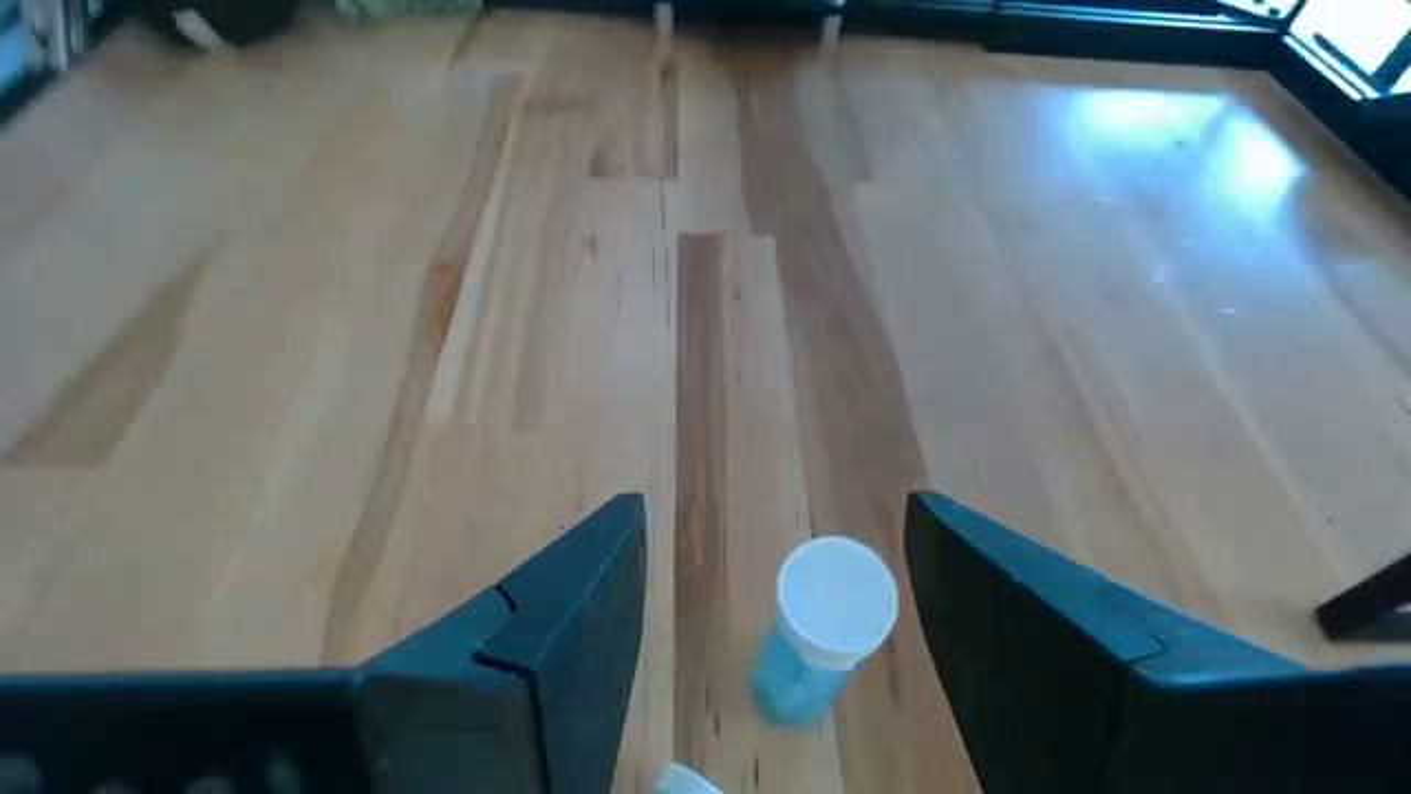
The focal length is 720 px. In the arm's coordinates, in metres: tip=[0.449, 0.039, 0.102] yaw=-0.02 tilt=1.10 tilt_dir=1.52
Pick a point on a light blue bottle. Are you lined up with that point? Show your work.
Light blue bottle: pixel (834, 616)
Going straight down, the gripper lands at: (729, 739)
Error right in the image ≈ 0.017 m
Error up in the image ≈ 0.006 m
Image right, in the arm's axes = (cos(yaw), sin(yaw)) = (cos(-0.02), sin(-0.02)) = (1.000, -0.020)
Image up, in the arm's axes = (-sin(yaw), cos(yaw)) = (0.020, 1.000)
Move = error right * image right + error up * image up = 0.017 * (1.000, -0.020) + 0.006 * (0.020, 1.000) = (0.017, 0.006) m
Goal = tip + move = (0.449, 0.039) + (0.017, 0.006) = (0.466, 0.045) m
Distance to move = sqrt(0.017^2 + 0.006^2) = 0.018 m
Lined up (within 0.02 m)? 0.018 < 0.02, so yes
